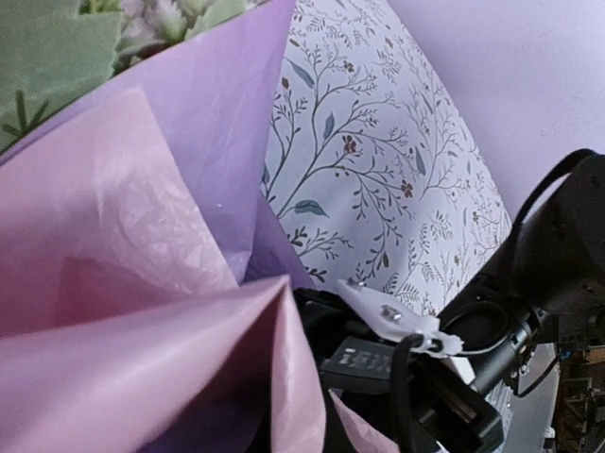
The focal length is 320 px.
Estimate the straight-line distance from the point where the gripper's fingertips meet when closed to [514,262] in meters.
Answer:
0.12

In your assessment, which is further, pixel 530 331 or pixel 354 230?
pixel 354 230

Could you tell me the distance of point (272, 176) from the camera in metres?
0.19

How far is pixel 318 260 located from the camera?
0.20m

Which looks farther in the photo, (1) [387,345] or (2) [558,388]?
(2) [558,388]

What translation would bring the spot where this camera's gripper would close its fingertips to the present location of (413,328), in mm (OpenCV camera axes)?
(39, -15, 8)

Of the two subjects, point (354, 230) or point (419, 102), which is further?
point (419, 102)

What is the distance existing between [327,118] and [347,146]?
0.088ft

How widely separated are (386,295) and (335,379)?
0.140 ft

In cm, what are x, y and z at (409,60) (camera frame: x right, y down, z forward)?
(14.6, -21.5, 37.5)

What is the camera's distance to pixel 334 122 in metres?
0.24

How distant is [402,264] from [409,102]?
19.5 centimetres

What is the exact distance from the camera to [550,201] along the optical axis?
0.11m

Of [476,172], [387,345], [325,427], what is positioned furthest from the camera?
[476,172]

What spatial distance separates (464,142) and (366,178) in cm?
26.7

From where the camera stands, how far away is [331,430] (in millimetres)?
61

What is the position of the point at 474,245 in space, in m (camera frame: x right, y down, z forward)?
(0.213, 0.029, 0.354)

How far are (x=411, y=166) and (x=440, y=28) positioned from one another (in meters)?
0.30

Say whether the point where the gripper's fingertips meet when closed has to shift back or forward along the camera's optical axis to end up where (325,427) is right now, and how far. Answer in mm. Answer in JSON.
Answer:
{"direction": "back", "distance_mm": 31}

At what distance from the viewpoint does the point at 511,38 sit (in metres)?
0.36

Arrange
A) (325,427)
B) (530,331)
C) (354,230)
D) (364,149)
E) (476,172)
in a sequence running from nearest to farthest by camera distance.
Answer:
(325,427) < (530,331) < (354,230) < (364,149) < (476,172)

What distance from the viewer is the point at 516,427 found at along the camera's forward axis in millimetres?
368

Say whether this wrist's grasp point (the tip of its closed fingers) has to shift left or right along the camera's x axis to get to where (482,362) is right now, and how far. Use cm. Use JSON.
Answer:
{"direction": "right", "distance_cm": 9.1}

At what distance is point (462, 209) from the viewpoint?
1.155ft

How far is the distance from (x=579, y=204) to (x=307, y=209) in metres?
0.15

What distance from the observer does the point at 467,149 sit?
1.380 feet

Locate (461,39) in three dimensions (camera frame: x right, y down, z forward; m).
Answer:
(0.254, -0.287, 0.405)
